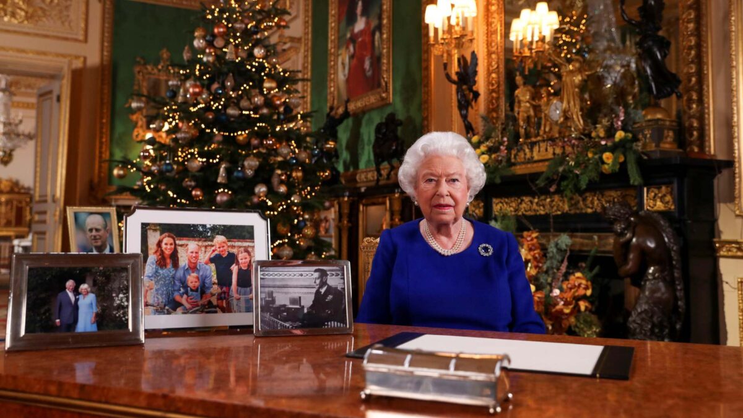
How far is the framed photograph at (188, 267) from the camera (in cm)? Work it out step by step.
Endpoints: (123, 251), (271, 251)
Physical size ≈ 35.5 cm
Size in pixels = 271 - 123 = 148 px
Focal length ≈ 650 px
Distance from the camera = focal length × physical size / size in pixels = 650 × 35.5 / 148 = 155.9 cm
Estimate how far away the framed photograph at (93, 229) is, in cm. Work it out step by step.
Endpoints: (68, 229), (118, 229)
Physical size ≈ 27.6 cm
Size in pixels = 118 - 68 = 50 px
Distance from the camera = focal length × physical size / size in pixels = 650 × 27.6 / 50 = 358.8 cm
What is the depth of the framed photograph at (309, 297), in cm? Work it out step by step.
Endpoints: (253, 297), (352, 297)
Physical size ≈ 23.0 cm
Size in pixels = 352 - 253 = 99 px
Distance from the camera = focal length × physical size / size in pixels = 650 × 23.0 / 99 = 151.0 cm
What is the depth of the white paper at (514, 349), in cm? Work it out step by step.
Endpoints: (395, 346), (597, 363)
Physical size ≈ 38.8 cm
Size in pixels = √((597 - 395)² + (363 - 346)²) = 203 px
Distance from the camera = focal length × physical size / size in pixels = 650 × 38.8 / 203 = 124.2 cm
